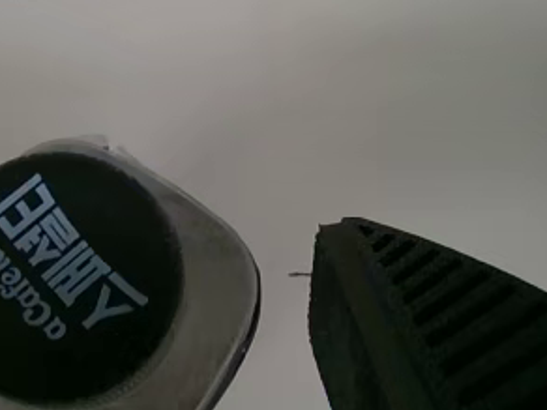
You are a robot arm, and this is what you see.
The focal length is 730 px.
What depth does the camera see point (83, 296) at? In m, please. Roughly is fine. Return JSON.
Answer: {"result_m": 0.10}
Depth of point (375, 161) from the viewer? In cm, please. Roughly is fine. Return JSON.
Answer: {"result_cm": 30}
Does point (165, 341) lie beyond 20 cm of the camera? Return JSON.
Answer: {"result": false}
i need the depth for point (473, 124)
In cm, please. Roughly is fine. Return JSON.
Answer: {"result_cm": 31}
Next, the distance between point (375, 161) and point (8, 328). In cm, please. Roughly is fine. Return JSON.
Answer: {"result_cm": 21}
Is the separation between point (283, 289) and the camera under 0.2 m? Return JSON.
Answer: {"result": false}
